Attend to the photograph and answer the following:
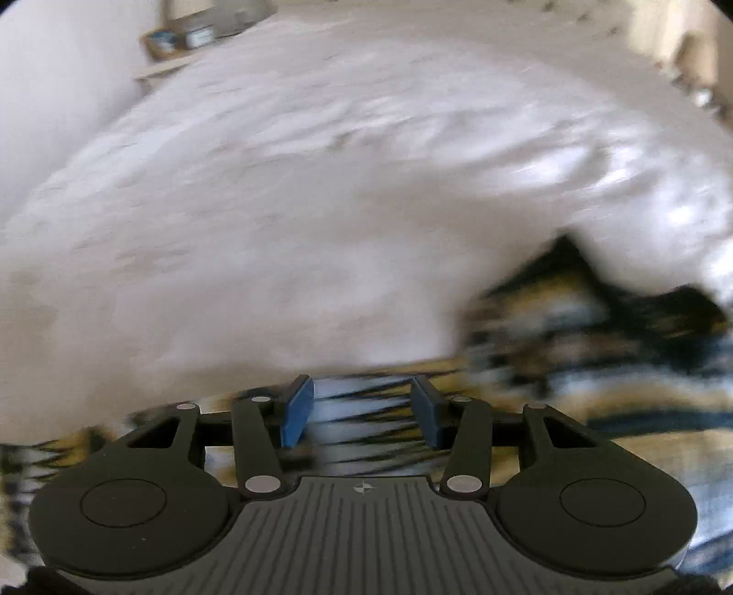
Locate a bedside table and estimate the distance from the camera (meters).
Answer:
(162, 68), 0.998 meters

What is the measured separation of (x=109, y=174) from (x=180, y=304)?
0.26 m

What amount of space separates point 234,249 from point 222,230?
0.03 m

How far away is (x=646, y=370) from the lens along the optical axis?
160 mm

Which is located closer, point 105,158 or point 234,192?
point 234,192

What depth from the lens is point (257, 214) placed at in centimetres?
24.8

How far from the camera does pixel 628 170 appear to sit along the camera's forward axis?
0.29m

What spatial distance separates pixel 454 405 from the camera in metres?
0.10

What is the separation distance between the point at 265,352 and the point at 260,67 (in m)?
0.53

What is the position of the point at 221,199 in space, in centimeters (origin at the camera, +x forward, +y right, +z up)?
(26.2, -11.8, 8.8)

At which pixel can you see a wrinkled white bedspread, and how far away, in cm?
(320, 192), 25.9 cm

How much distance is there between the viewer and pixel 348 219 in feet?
0.79

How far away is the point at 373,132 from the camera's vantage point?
0.31m

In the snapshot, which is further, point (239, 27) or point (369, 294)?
point (239, 27)

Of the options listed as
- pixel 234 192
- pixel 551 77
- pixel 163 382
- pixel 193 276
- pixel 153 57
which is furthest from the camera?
pixel 153 57

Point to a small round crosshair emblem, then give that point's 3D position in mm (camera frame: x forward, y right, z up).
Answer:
(362, 488), at (60, 0, -36)

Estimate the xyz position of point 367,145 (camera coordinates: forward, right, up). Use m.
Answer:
(0.298, 0.006, 0.150)

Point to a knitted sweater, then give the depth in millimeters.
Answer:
[596, 366], 166 millimeters

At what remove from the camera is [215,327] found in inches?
7.67

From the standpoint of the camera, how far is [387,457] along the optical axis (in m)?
0.15

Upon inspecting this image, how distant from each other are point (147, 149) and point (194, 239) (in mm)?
217
